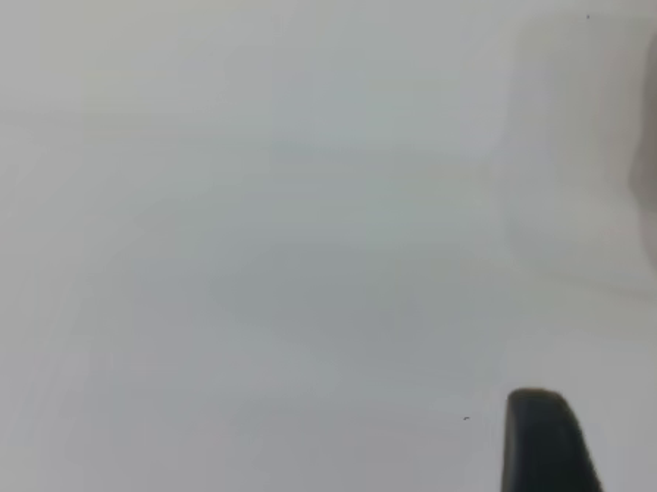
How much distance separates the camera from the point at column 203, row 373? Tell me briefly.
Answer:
Approximately 48.0 cm.
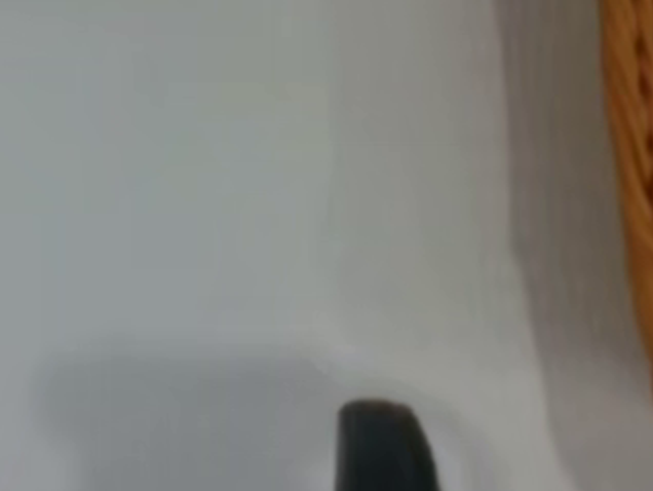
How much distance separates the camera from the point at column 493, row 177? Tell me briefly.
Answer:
Approximately 43.0 cm.
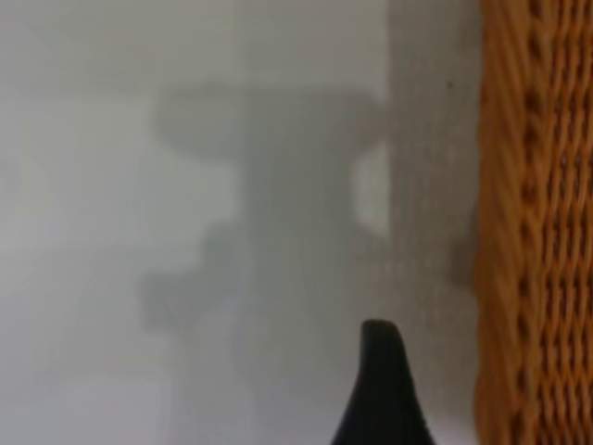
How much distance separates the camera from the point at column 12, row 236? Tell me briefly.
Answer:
Approximately 23.7 cm.
